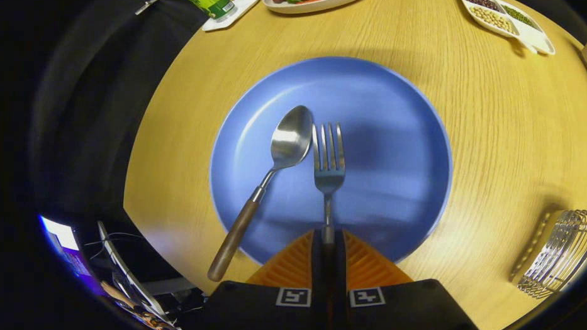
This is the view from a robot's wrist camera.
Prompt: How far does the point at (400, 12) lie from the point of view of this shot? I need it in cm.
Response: The camera is 17.4 cm from the point at (400, 12).

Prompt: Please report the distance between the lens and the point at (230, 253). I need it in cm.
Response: Maybe 15.5 cm.

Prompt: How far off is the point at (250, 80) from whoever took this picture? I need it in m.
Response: Looks like 0.241 m.

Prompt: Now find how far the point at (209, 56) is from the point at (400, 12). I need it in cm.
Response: It comes to 32.9 cm.

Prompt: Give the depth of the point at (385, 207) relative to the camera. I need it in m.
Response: Somewhere near 0.141 m.

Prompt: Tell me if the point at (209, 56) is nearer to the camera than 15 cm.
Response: No.

